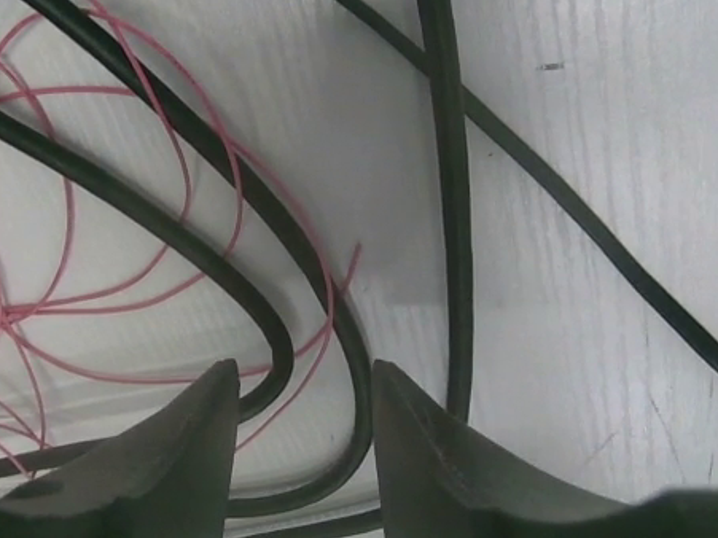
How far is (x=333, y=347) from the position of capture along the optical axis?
176mm

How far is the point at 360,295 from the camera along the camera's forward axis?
16.8 centimetres

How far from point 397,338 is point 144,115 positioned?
0.09m

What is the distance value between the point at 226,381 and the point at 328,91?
70 millimetres

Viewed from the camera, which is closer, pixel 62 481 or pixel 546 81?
pixel 62 481

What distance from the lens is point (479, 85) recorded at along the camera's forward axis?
5.61 inches

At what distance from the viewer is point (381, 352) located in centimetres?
17.6

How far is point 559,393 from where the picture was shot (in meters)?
0.17

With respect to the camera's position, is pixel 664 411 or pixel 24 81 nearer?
pixel 24 81

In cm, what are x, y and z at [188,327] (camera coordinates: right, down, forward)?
(-5.0, 1.7, 17.9)

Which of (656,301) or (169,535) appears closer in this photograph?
(169,535)

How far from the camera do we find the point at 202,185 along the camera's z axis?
0.16m

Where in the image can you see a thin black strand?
(623,268)

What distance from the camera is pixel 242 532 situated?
0.707 ft

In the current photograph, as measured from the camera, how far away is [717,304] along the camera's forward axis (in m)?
0.16

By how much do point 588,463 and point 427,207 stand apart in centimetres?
9.3

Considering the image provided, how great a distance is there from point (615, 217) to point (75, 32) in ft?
0.42

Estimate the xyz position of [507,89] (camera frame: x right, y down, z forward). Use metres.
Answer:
(0.032, -0.039, 0.142)
